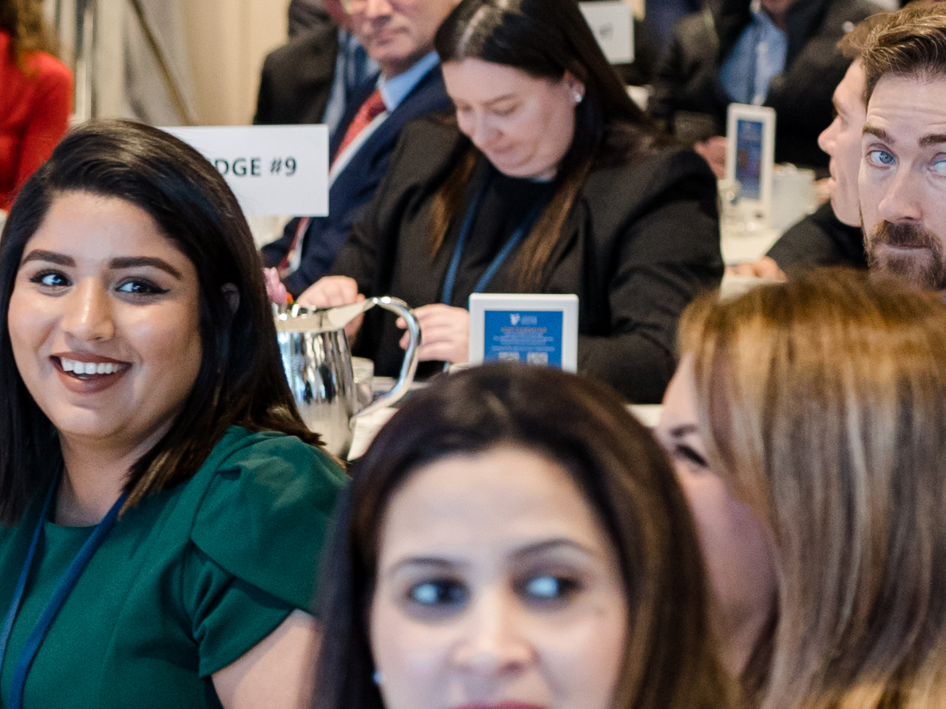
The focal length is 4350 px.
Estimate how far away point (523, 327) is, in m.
4.107
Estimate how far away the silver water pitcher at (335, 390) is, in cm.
394.5
